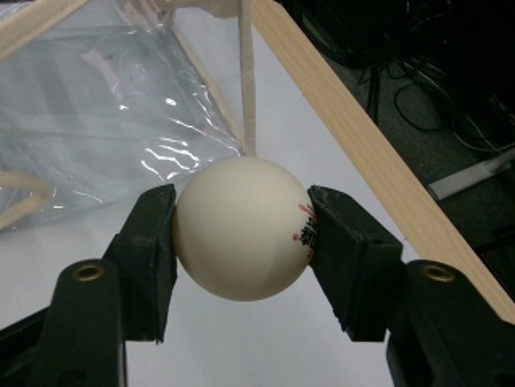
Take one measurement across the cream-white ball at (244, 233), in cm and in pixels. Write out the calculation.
Real size ≈ 3.8 cm
Edges: (244, 157), (244, 300)
Apparent size = 300 − 157 = 143 px
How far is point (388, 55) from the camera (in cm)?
151.6
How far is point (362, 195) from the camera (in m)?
0.370
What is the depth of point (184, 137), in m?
0.348
